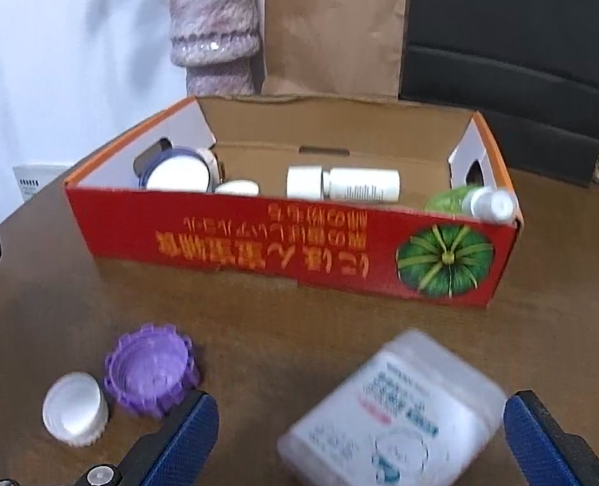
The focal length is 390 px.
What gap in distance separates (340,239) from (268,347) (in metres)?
0.08

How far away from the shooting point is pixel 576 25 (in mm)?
298

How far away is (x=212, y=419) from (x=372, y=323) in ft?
0.49

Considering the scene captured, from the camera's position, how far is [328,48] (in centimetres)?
47.1

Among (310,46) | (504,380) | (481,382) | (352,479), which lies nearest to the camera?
(352,479)

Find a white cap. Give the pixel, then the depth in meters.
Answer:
[74,408], 0.178 meters

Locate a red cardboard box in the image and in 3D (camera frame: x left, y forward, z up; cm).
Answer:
(266,251), at (2.1, 25.3, -0.5)

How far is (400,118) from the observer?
0.39 meters

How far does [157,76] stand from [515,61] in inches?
23.87

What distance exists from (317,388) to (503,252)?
132 mm

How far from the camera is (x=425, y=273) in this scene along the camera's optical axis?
0.755ft

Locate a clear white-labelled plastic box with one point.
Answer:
(390, 439)

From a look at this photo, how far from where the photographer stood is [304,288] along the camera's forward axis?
0.26 meters

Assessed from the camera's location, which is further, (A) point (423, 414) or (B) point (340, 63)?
(B) point (340, 63)

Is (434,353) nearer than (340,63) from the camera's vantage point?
Yes

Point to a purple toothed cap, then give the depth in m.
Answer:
(151, 370), 0.198 m

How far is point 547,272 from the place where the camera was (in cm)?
26.3

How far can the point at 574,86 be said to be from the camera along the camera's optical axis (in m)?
0.34

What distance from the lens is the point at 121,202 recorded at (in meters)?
0.26

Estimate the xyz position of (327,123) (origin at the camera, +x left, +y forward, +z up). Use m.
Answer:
(-0.028, 0.422, 0.134)

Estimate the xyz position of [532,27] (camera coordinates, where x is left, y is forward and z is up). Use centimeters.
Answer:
(-24.0, 32.5, 24.7)
